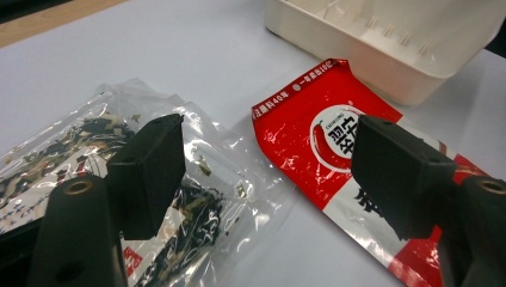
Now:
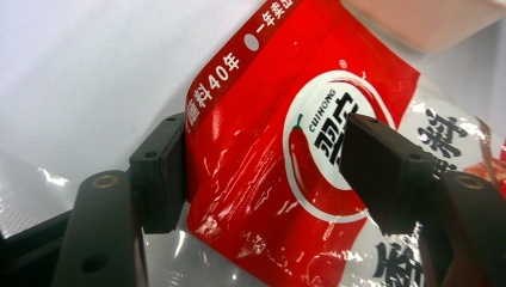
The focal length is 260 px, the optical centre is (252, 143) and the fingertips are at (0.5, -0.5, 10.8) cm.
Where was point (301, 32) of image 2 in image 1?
[326, 85]
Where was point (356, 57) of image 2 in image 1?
[359, 100]
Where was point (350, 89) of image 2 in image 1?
[353, 115]
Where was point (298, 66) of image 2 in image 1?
[322, 100]
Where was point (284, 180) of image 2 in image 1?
[308, 145]
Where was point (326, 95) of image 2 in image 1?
[338, 115]
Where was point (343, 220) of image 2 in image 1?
[340, 171]
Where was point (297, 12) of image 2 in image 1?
[324, 77]
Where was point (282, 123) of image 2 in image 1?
[310, 122]
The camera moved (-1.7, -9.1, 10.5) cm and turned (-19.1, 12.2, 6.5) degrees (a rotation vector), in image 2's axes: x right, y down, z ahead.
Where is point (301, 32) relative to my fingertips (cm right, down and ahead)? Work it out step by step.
In image 1: (326, 85)
Lens distortion: small
Without the rotation = (326, 85) rotated by (19.1, -12.2, -6.5) degrees = (262, -19)
Disparity in y = -19 - 32 = -51 px
Pixels from centre = -19 - 143 = -162 px
Depth = (focal length · move down - pixels from centre · move ahead) / disparity = (260 · (-9.1) - (-162) · 10.5) / (-51) = (-2366 - (-1701)) / (-51) = -665 / (-51) = 13.0 cm
Right of the camera = (x - centre x) · depth / focal length = (301 - 252) · 13.0 / 260 = 2.5 cm
Down from the camera = (y - centre y) · depth / focal length = (32 - 143) · 13.0 / 260 = -5.5 cm
Offset = (right, down, depth) - fingertips = (2.5, -5.5, 13.0) - (0.5, -0.5, 10.8) = (2.0, -5.0, 2.2) cm
If I closed now, would that point be between the fingertips? no
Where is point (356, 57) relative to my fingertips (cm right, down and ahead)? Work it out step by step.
In image 1: (359, 100)
Lens distortion: small
Without the rotation = (359, 100) rotated by (19.1, -12.2, -6.5) degrees = (296, -2)
Disparity in x = 296 - 356 = -60 px
Pixels from centre = 296 - 252 = 44 px
Depth = (focal length · move right - pixels from centre · move ahead) / disparity = (260 · (-1.7) - 44 · 10.5) / (-60) = (-442 - 462) / (-60) = -904 / (-60) = 15.1 cm
Right of the camera = (x - centre x) · depth / focal length = (356 - 252) · 15.1 / 260 = 6.0 cm
Down from the camera = (y - centre y) · depth / focal length = (57 - 143) · 15.1 / 260 = -5.0 cm
Offset = (right, down, depth) - fingertips = (6.0, -5.0, 15.1) - (0.5, -0.5, 10.8) = (5.5, -4.5, 4.3) cm
If I closed now, would that point be between the fingertips? no
